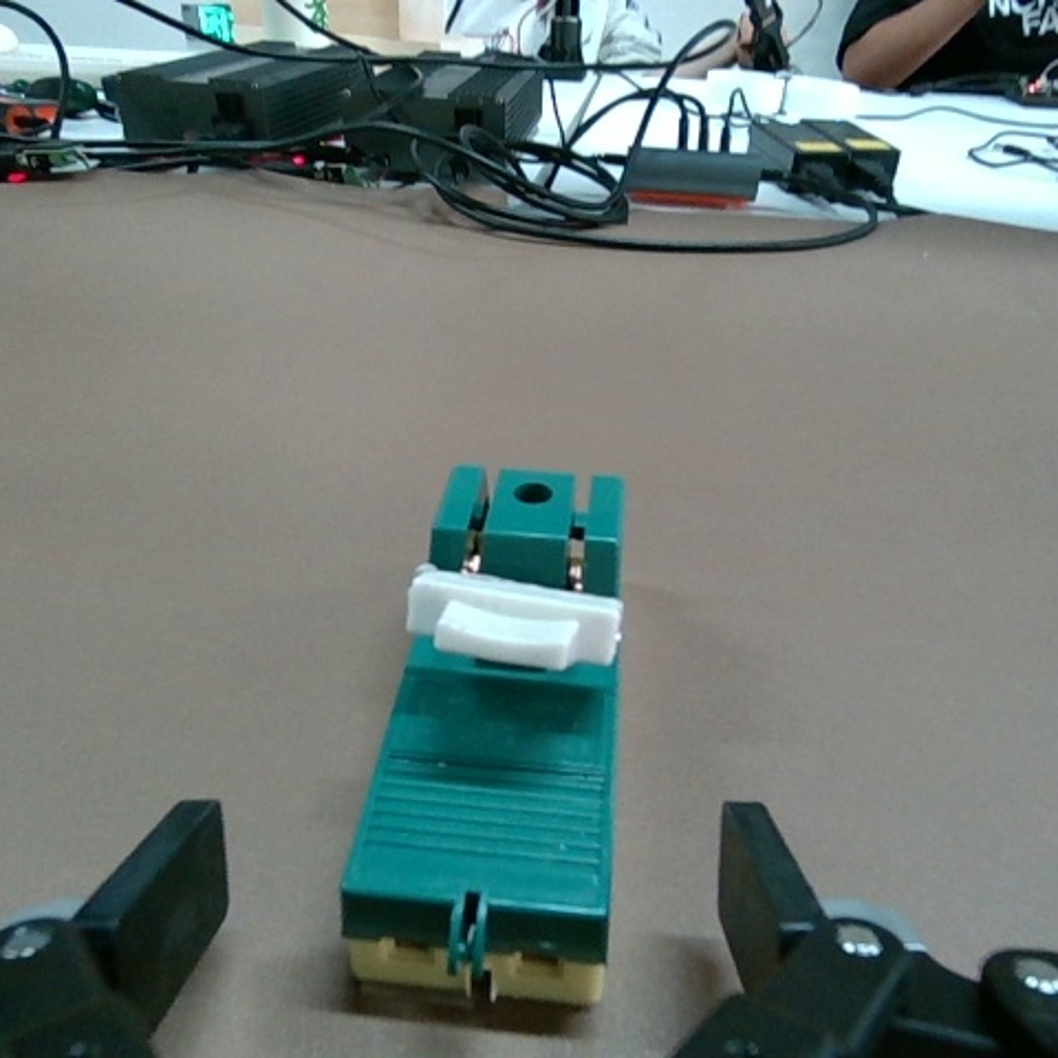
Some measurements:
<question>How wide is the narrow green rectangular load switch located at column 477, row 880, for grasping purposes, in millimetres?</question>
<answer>42 millimetres</answer>
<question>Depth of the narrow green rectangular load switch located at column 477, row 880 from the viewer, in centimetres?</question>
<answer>14 centimetres</answer>
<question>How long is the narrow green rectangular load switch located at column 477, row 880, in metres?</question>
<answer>0.11 metres</answer>
